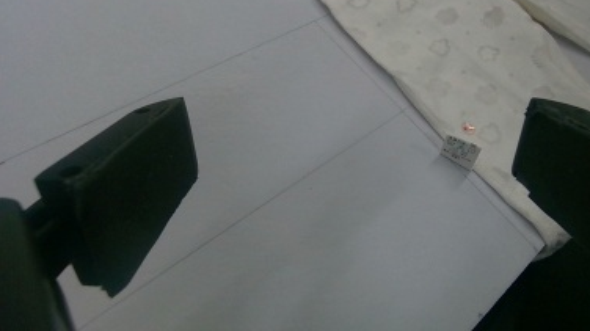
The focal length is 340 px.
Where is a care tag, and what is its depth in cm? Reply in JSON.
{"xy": [460, 149], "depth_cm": 18.8}
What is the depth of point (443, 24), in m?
0.249
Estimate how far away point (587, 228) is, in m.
0.067
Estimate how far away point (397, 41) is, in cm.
23.7
